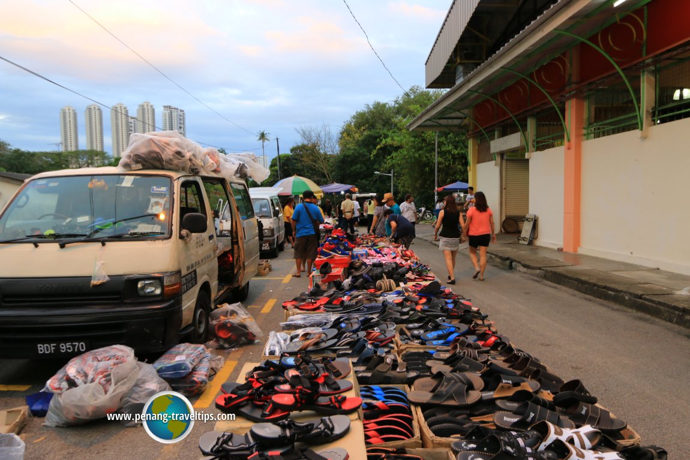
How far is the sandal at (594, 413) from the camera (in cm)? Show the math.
Opposite edges: (563, 409), (626, 425)
True size ≈ 35.2 cm
Size in pixels = √((626 - 563)² + (425 - 409)²) = 65 px
Focal length ≈ 470 px
Distance from the camera = focal length × true size / size in pixels = 470 × 35.2 / 65 = 254.5 cm
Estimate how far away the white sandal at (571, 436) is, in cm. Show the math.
Opposite edges: (528, 430), (597, 429)
True size ≈ 33.3 cm
Size in pixels = √((597 - 528)² + (430 - 429)²) = 69 px
Distance from the camera = focal length × true size / size in pixels = 470 × 33.3 / 69 = 226.8 cm
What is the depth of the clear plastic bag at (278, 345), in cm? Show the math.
Opposite edges: (265, 342), (289, 342)
True size ≈ 19.9 cm
Size in pixels = 289 - 265 = 24 px
Distance from the camera = focal length × true size / size in pixels = 470 × 19.9 / 24 = 389.7 cm
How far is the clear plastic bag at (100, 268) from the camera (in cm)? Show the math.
Opposite edges: (104, 245), (96, 285)
True size ≈ 38.1 cm
Size in pixels = √((104 - 96)² + (285 - 245)²) = 41 px
Distance from the camera = focal length × true size / size in pixels = 470 × 38.1 / 41 = 436.8 cm
